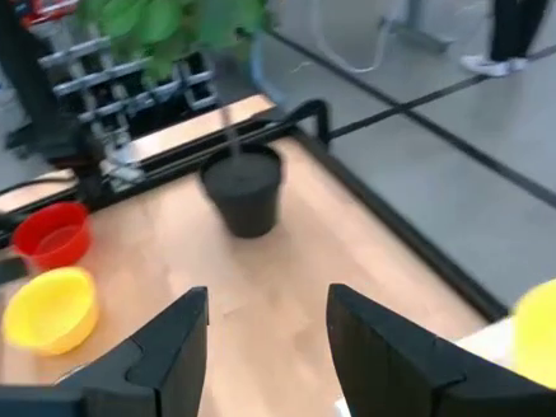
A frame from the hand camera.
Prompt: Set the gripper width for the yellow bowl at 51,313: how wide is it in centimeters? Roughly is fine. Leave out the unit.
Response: 12

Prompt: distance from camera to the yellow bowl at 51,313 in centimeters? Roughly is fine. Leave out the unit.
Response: 56

